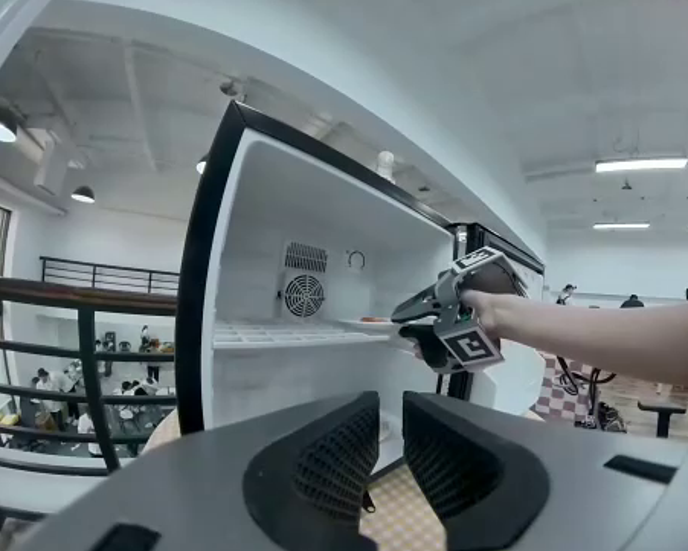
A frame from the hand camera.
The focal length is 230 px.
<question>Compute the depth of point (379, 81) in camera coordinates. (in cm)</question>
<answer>approximately 128.5 cm</answer>
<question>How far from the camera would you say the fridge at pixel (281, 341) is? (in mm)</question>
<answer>approximately 262 mm</answer>
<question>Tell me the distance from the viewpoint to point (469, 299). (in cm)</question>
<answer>approximately 26.1 cm</answer>
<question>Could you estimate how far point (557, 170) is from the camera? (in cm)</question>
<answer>approximately 255.2 cm</answer>
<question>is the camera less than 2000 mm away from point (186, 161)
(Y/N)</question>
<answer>N</answer>
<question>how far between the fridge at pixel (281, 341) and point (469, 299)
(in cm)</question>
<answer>approximately 23.3 cm</answer>
